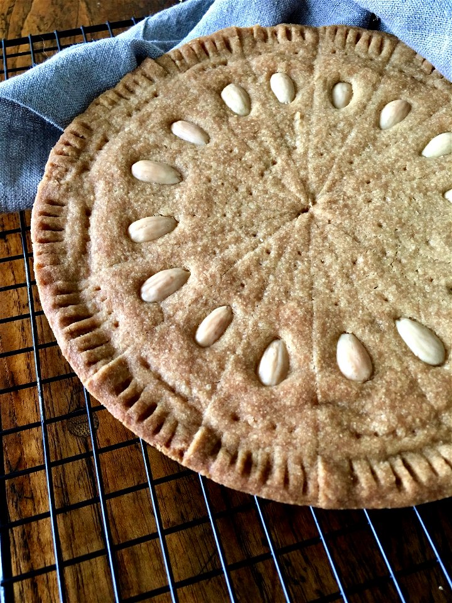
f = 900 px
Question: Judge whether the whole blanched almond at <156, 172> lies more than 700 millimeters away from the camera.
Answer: no

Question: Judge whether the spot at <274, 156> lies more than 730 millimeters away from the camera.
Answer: no

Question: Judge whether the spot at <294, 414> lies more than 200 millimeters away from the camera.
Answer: yes

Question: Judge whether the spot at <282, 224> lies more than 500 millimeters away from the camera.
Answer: no

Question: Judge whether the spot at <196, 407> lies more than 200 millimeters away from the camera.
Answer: yes

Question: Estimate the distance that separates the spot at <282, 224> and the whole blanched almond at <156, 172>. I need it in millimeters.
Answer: ~60 millimeters

